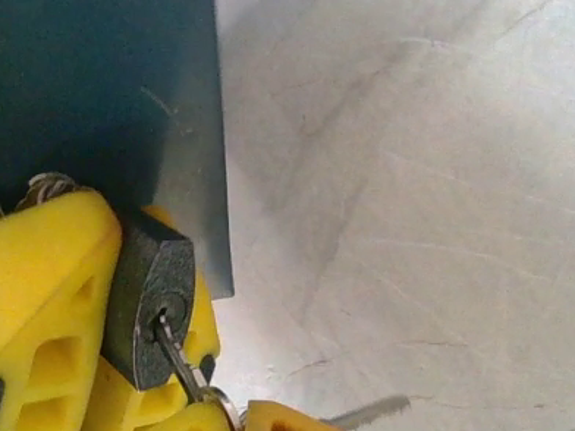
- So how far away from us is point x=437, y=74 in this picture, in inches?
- Roughly 6.5 in.
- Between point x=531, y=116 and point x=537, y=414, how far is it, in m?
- Roughly 0.074 m.
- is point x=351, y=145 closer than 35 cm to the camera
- Yes.
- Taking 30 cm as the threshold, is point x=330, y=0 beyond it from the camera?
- No.
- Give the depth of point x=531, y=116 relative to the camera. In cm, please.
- Roughly 14.5 cm.
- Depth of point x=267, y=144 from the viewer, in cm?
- Roughly 22.9 cm.
